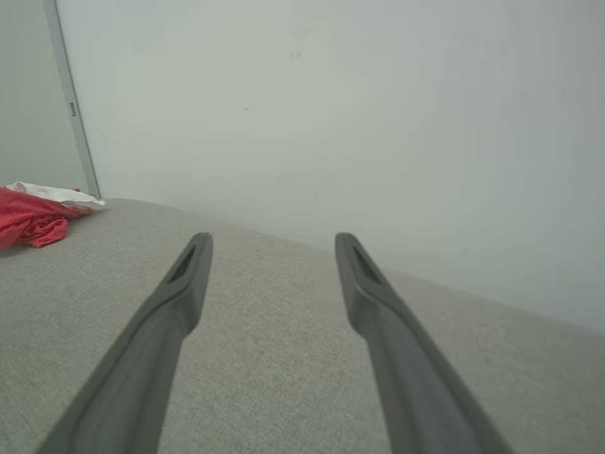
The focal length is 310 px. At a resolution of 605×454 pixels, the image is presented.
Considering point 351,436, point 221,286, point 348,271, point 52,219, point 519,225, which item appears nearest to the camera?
point 348,271

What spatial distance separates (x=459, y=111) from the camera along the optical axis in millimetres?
448

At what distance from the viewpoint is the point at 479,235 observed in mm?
496

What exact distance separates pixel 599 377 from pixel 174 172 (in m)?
0.792

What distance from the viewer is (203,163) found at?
0.697 m

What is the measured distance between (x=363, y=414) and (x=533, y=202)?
1.325 ft

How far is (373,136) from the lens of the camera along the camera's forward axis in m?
0.510

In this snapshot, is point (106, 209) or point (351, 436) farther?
point (106, 209)

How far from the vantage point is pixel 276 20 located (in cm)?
51.1

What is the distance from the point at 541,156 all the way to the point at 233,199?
1.782 feet

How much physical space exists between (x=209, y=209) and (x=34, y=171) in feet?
1.747

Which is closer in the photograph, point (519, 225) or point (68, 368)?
point (68, 368)

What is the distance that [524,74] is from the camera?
0.403m

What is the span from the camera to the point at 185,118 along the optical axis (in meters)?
0.675

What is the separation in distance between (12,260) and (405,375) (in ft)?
1.543

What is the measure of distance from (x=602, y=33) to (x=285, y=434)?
52.4 cm

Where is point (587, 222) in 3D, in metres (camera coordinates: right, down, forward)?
(0.376, -0.006, 0.431)

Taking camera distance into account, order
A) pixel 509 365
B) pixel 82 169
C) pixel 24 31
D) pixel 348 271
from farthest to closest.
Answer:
pixel 82 169
pixel 24 31
pixel 509 365
pixel 348 271

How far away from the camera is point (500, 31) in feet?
1.303

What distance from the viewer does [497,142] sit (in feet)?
1.452

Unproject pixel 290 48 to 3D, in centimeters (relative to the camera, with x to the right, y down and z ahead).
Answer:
(-2.0, -30.3, 51.7)

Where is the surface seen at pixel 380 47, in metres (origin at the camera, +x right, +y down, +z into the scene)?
(0.115, -0.265, 0.461)

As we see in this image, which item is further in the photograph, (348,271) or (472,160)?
(472,160)
